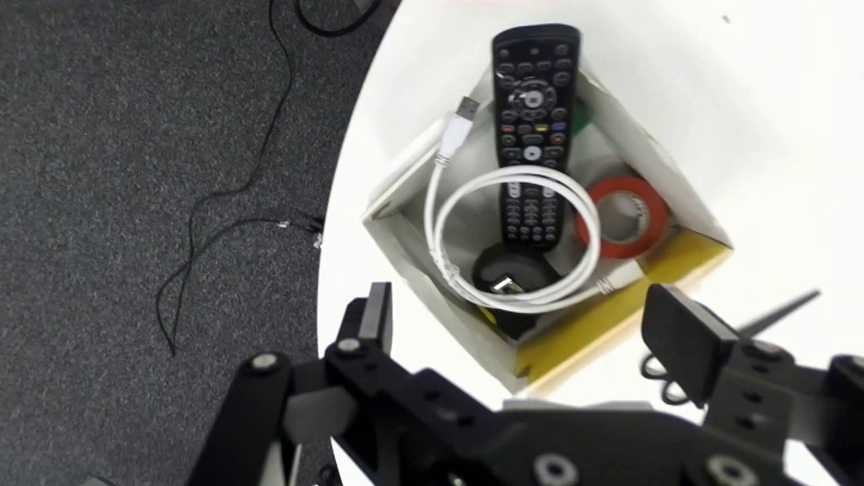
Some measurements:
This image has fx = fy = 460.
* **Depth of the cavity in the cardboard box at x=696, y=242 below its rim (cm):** 9.5
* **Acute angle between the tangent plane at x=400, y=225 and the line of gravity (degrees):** 1
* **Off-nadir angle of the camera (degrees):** 16
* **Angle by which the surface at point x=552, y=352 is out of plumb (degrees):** 1
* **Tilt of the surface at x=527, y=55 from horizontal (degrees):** 34
